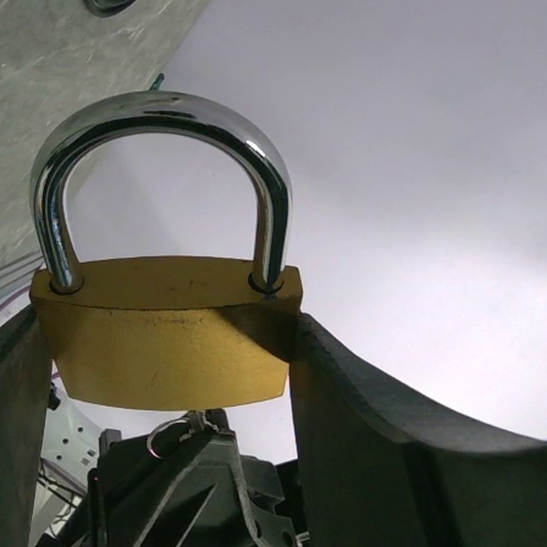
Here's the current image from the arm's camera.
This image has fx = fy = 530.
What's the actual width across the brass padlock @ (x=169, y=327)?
5.5 cm.
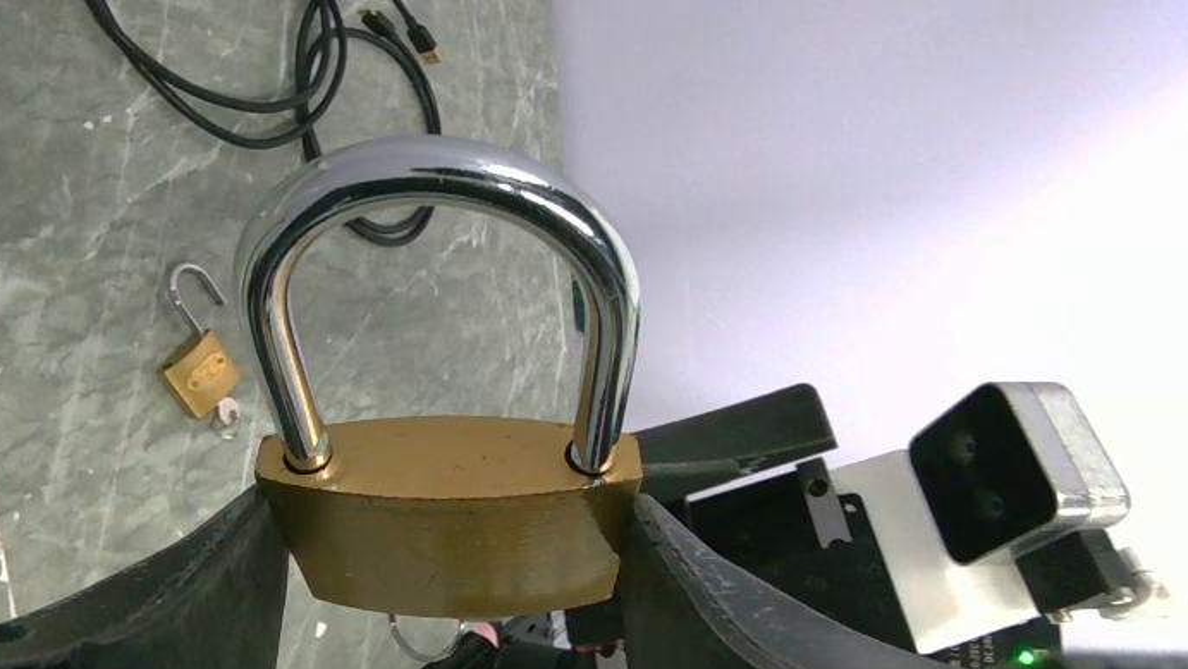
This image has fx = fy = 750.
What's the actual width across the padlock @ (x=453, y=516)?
5.3 cm.
